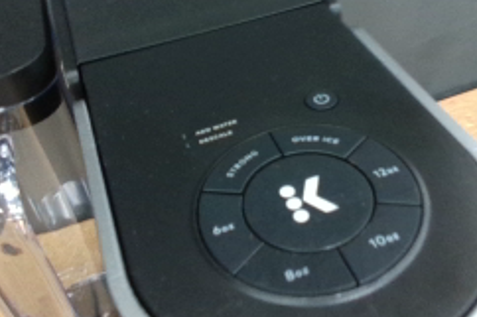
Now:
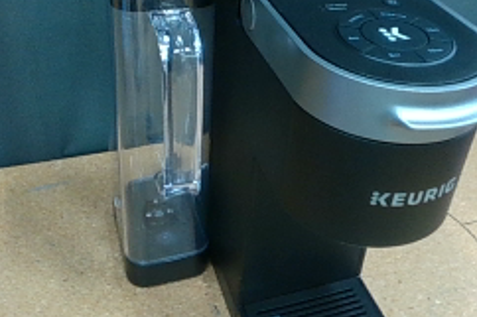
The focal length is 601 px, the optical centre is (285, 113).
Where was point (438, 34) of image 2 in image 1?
[396, 182]
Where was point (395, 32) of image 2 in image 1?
[310, 193]
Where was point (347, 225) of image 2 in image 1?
out of view
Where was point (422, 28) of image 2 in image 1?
[367, 170]
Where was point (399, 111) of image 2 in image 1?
out of view
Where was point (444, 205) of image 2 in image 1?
out of view
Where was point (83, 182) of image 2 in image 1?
hidden
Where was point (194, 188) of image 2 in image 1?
out of view
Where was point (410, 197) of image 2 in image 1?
out of view
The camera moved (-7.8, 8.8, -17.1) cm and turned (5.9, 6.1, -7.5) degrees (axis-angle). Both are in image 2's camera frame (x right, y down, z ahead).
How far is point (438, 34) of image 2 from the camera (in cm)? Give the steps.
Match in image 1: (396, 182)
Lens distortion: small
Corrected for the turn = (396, 182) rotated by (-5.9, -6.1, 7.5) degrees = (318, 254)
Parallax in y = 254 − 34 = 220 px
Pixels from centre = 254 − 113 = 141 px
Depth = (focal length × move down − pixels from centre × move ahead) / parallax = (601 × 8.8 − 141 × (-17.1)) / 220 = (5288.8 − (-2411.1)) / 220 = 7699.9 / 220 = 35.0 cm
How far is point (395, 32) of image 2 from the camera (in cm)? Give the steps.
Match in image 1: (310, 193)
Lens distortion: small
Corrected for the turn = (310, 193) rotated by (-5.9, -6.1, 7.5) degrees = (231, 256)
Parallax in y = 256 − 32 = 224 px
Pixels from centre = 256 − 113 = 143 px
Depth = (focal length × move down − pixels from centre × move ahead) / parallax = (601 × 8.8 − 143 × (-17.1)) / 224 = (5288.8 − (-2445.3)) / 224 = 7734.1 / 224 = 34.5 cm
